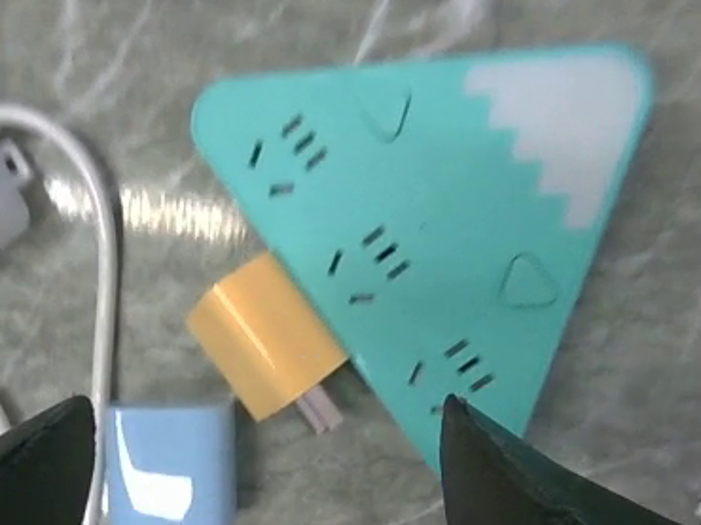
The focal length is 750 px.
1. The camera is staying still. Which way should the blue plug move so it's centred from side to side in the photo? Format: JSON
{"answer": "right"}
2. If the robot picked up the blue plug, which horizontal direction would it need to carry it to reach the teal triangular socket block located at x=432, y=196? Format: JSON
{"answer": "right"}
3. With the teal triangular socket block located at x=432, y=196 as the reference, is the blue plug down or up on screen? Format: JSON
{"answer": "down"}
